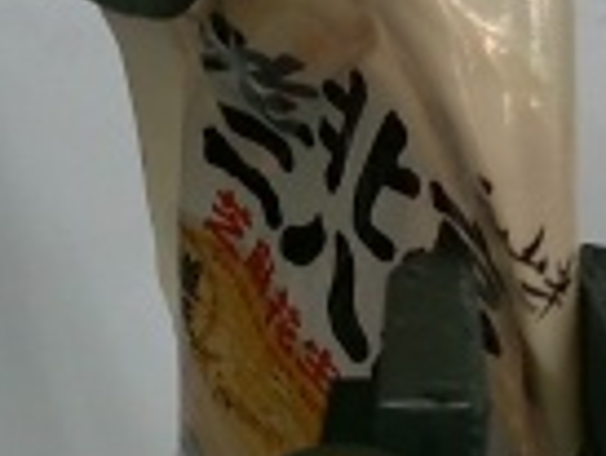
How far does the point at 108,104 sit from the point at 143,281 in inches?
3.63

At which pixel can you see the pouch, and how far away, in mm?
(369,135), 117 mm

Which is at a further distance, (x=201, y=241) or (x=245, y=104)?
(x=201, y=241)

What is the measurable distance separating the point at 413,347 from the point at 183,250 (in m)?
0.08

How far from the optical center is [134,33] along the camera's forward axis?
134 mm

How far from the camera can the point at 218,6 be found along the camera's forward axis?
0.12 metres

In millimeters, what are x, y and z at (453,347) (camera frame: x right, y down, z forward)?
(13, 10, 79)

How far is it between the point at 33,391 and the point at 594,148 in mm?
214

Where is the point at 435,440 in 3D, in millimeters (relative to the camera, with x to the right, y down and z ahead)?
(10, 16, 70)

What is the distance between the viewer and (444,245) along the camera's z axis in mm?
101

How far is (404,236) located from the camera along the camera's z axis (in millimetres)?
122

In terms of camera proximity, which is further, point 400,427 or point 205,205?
point 205,205

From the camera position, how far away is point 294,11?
0.11m

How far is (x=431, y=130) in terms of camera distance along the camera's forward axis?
0.306 feet

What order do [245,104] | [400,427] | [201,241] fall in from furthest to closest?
[201,241]
[245,104]
[400,427]

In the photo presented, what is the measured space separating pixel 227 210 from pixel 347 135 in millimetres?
31

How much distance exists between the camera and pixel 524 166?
85 mm

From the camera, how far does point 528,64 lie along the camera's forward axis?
8.3cm
